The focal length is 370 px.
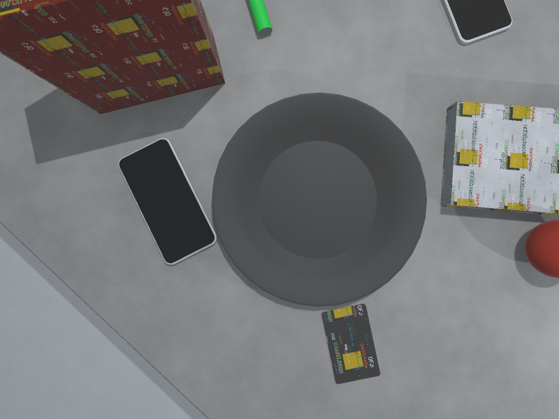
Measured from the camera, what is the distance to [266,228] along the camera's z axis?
0.448 m

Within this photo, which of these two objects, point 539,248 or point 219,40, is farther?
point 219,40

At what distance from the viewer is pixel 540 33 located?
0.459 metres

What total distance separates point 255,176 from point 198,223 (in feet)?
0.290

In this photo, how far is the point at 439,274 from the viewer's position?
0.447 meters

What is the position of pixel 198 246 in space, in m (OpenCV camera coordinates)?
(-0.096, 0.044, 0.444)

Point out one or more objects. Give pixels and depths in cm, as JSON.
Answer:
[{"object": "plate", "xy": [319, 199], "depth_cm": 44.9}, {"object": "phone", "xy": [167, 201], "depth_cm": 44.7}, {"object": "card", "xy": [351, 343], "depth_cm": 44.4}]

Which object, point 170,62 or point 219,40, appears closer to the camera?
point 170,62

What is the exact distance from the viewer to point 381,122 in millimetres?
435

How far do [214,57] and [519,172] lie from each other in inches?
14.21

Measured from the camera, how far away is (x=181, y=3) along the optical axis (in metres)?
0.293

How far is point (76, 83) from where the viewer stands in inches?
14.74

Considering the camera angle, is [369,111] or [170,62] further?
[369,111]

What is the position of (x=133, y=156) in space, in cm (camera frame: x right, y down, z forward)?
(-17.6, -6.4, 45.1)

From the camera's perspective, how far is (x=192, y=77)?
1.392 ft

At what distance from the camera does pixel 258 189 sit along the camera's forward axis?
1.478ft

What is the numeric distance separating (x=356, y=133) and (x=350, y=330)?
0.236m

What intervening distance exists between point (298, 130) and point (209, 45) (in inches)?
5.53
